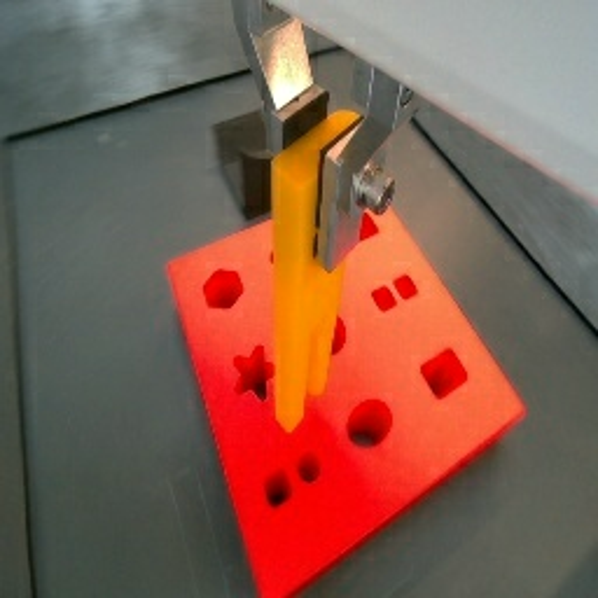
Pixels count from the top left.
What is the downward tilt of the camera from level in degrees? 53
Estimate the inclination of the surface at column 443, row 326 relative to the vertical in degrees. 90
